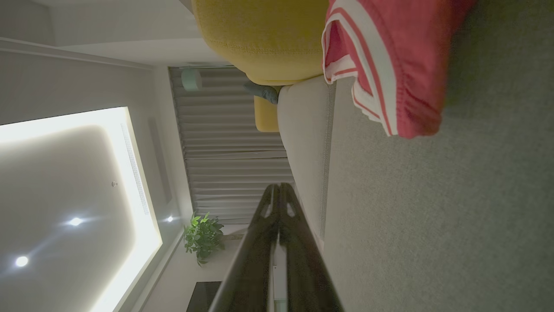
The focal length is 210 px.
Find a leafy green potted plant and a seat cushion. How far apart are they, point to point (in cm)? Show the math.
Leafy green potted plant: at (202, 233), depth ≈ 353.9 cm
Seat cushion: at (306, 124), depth ≈ 75.5 cm
Offset across the image ≈ 177.8 cm
Depth offset = 353.9 − 75.5 = 278.4 cm
Distance = √(offset across the image² + depth offset²) = √(177.8² + 278.4²) = 330.3 cm
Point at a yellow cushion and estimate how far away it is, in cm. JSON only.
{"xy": [262, 33], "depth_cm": 46.0}
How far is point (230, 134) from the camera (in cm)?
380.3
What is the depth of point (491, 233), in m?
0.115
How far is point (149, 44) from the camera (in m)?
1.717
